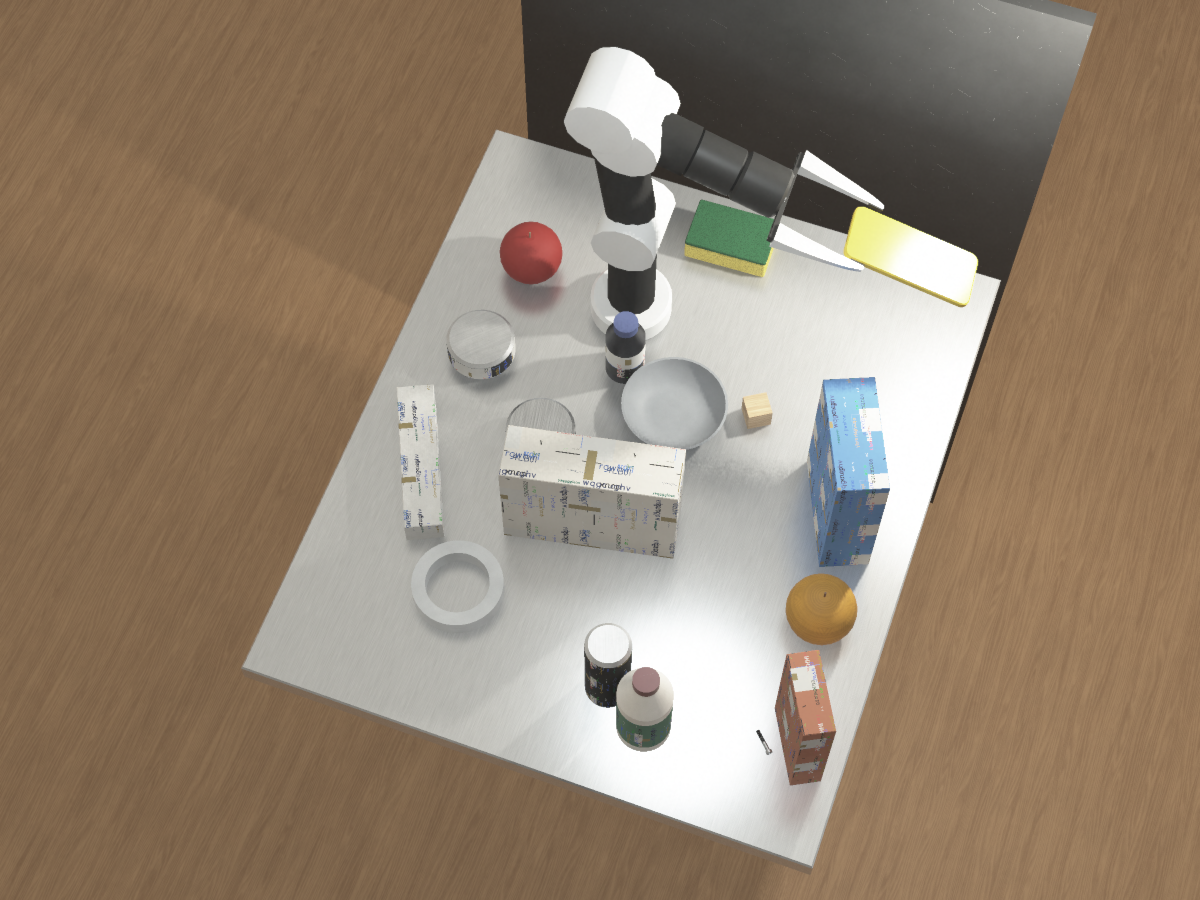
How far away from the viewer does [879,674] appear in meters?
3.319

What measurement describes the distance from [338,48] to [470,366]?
62.55 inches

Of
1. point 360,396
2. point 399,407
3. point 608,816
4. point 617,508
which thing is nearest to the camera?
point 617,508

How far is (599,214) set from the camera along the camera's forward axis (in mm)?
2647

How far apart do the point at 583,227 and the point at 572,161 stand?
10.5 centimetres

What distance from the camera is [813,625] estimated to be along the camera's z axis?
7.597 feet

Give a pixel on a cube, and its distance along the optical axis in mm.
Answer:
(757, 410), 2480 mm

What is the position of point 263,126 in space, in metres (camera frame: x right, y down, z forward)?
(-0.633, -0.608, 3.821)

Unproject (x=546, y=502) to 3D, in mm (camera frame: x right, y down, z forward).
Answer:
(-62, 60, 2337)

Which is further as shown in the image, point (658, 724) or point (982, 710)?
point (982, 710)

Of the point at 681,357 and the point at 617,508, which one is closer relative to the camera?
the point at 617,508

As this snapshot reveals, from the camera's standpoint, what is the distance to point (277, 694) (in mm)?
3302

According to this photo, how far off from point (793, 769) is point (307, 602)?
60.4 centimetres

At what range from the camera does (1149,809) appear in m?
3.215

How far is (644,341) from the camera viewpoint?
2472mm

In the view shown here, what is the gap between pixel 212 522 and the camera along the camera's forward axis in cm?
344.4

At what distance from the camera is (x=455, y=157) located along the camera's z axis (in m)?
3.789

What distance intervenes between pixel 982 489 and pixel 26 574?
162.1cm

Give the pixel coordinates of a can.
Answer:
[606,662]
